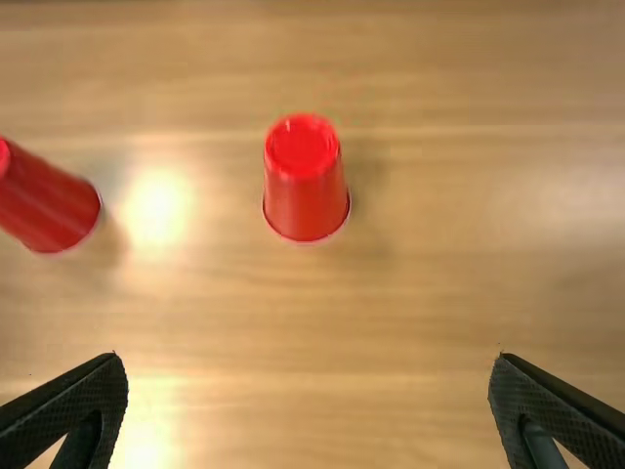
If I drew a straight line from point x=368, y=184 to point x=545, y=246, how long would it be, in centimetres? Approximately 19.4 centimetres.
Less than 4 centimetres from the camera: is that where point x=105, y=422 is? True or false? False.
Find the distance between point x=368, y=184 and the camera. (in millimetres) Approximately 421 millimetres.
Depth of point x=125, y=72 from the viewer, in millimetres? Approximately 486 millimetres.
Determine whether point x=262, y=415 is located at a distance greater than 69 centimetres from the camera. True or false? False.
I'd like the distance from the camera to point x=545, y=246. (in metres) Approximately 0.390 metres.
